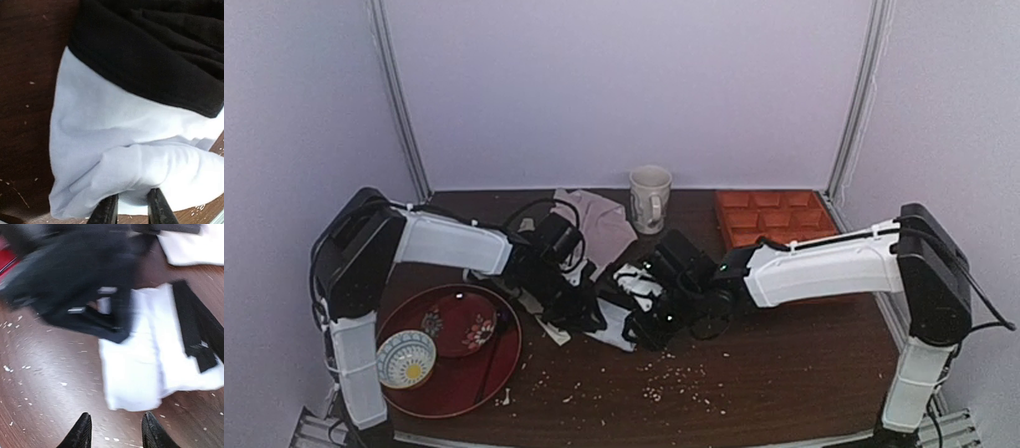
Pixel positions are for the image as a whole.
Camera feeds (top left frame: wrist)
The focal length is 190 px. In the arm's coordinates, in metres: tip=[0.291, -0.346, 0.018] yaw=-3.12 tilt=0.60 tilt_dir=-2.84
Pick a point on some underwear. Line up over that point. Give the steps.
Underwear: pixel (129, 127)
Going straight down, the gripper lands at: (130, 195)
Gap right in the picture ≈ 0.000 m
Gap up in the picture ≈ 0.041 m
Picture right, in the arm's axes = (cos(yaw), sin(yaw)) = (cos(-3.12), sin(-3.12)) = (-1.000, -0.022)
Picture up, in the arm's axes = (-sin(yaw), cos(yaw)) = (0.022, -1.000)
Move = gap right × picture right + gap up × picture up = 0.000 × (-1.000, -0.022) + 0.041 × (0.022, -1.000) = (0.001, -0.041) m
Target = tip + move = (0.291, -0.346) + (0.001, -0.041) = (0.292, -0.387) m
Distance to move = √(0.001² + (-0.041)²) = 0.041 m
Already lined up (within 0.02 m)? 0.041 ≥ 0.02, so no
